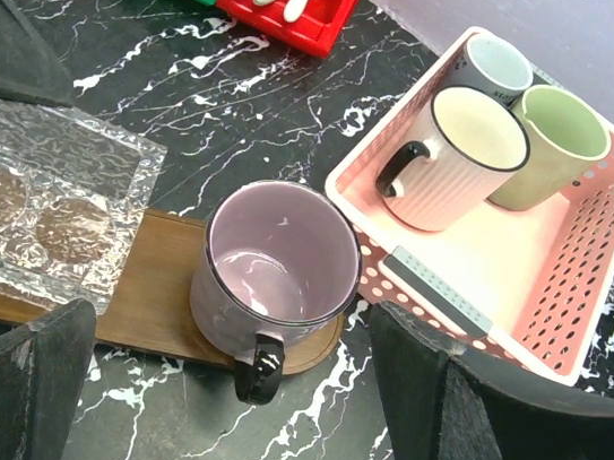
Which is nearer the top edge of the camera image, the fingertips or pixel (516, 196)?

Pixel (516, 196)

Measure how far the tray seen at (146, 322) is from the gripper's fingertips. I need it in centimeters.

18.1cm

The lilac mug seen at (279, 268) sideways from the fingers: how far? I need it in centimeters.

Right 2.7cm

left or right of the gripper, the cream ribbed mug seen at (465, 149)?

Right

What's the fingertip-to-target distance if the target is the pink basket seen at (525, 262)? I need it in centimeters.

40.4cm

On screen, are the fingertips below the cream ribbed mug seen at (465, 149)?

Yes

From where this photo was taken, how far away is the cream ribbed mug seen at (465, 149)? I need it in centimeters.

37.6cm

